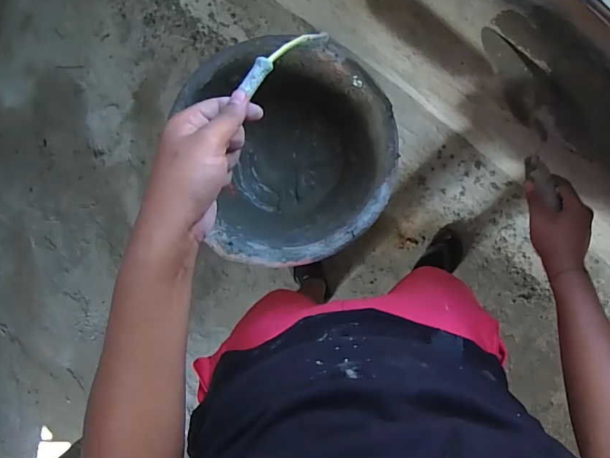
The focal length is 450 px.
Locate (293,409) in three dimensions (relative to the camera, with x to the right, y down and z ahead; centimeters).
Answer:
(-1.3, 12.1, 28.8)

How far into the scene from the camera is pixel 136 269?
1.017ft

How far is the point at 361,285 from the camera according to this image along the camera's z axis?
1.35 metres

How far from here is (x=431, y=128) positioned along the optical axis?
1216 millimetres

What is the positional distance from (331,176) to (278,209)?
10.0 centimetres

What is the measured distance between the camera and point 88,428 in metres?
0.32

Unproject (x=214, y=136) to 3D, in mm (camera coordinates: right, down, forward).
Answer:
(-70, -67, 323)

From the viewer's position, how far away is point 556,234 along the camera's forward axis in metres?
0.48

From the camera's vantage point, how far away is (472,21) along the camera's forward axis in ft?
1.61

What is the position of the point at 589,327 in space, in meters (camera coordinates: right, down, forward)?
(0.308, 0.108, 0.408)

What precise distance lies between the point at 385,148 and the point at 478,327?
26.7cm

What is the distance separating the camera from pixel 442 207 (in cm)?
128.3

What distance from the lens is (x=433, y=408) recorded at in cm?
26.6

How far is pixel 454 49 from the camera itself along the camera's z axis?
2.070 feet

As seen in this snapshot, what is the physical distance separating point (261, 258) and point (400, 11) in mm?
437
